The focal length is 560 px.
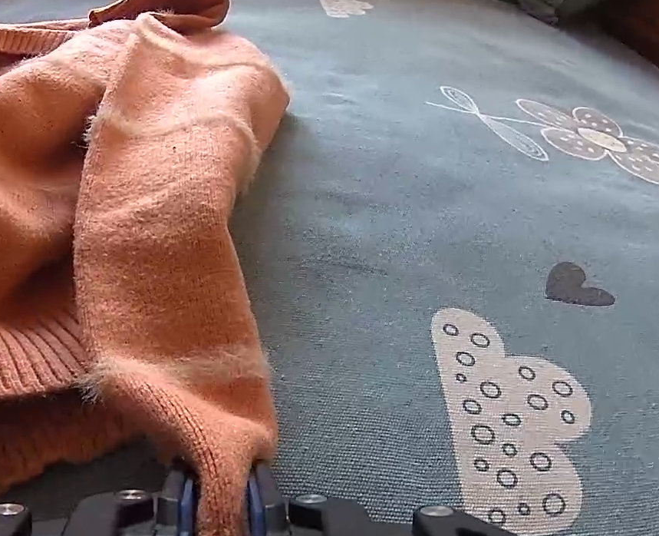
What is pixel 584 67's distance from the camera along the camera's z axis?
653 millimetres

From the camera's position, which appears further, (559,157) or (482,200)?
(559,157)

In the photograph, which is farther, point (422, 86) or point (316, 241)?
point (422, 86)

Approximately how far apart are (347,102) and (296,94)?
0.129 feet

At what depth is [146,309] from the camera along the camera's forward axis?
0.163 m

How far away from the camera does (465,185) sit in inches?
13.77

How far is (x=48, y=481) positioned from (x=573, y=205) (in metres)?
0.340

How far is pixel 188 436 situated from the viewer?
0.412ft

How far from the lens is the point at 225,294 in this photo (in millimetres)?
173

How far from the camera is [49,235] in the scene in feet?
0.682

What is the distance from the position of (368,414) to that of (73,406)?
0.348 ft

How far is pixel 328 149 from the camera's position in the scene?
1.181 feet

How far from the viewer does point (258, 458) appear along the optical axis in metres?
0.136

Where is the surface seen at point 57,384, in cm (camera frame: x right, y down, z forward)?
(-7.9, 3.3, 15.1)

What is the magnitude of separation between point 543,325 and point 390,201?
0.366ft

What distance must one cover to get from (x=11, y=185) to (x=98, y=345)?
115 millimetres

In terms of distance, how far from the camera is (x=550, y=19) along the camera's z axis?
0.845 m

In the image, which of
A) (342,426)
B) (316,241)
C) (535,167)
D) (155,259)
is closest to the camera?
(155,259)

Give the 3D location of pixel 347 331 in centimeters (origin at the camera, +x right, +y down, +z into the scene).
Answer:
(0.8, 2.6, 23.9)

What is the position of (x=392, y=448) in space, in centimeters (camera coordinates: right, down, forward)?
(2.4, 6.3, 19.8)

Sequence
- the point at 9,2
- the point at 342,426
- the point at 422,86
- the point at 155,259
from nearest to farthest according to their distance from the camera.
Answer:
the point at 155,259
the point at 342,426
the point at 422,86
the point at 9,2

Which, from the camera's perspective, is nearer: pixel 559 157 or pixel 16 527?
pixel 16 527

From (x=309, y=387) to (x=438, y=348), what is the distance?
61 mm
